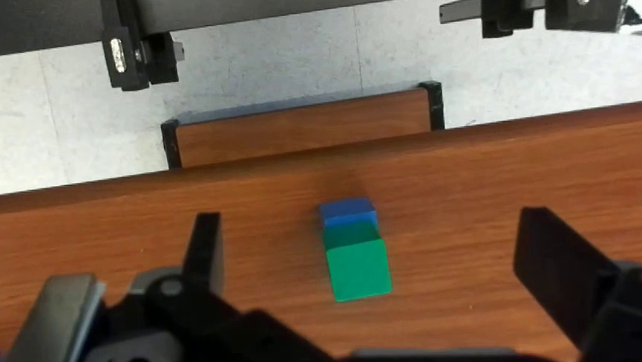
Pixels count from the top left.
**Camera distance of the green block? Use cm. Roughly is fine. Don't use digits.**
Twenty-seven centimetres

**Does a 1.3 centimetres opening suffice to grasp the green block across its width? Reply YES or NO.**
NO

